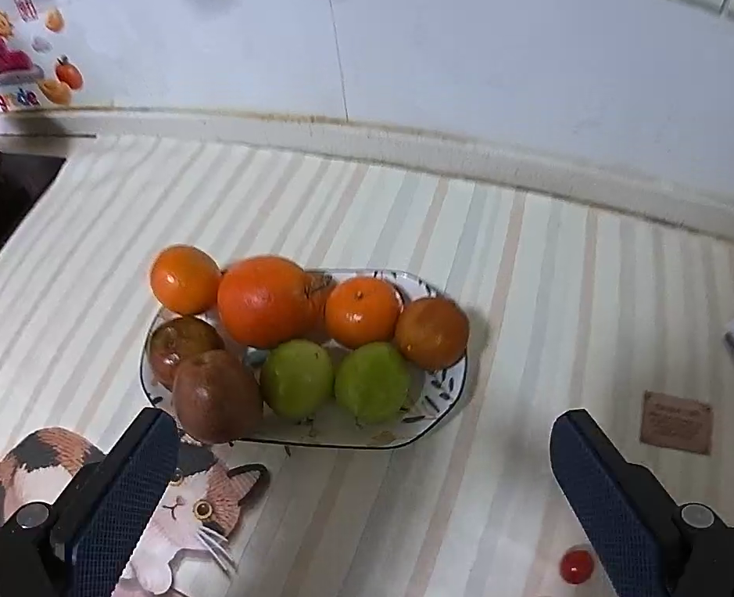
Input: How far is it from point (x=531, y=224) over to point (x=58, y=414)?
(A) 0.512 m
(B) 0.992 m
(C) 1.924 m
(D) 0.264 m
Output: (A) 0.512 m
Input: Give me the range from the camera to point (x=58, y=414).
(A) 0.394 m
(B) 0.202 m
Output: (A) 0.394 m
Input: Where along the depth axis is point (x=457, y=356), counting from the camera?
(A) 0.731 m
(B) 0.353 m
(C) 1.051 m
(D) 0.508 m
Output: (B) 0.353 m
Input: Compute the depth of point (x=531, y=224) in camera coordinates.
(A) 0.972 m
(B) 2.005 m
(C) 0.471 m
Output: (C) 0.471 m
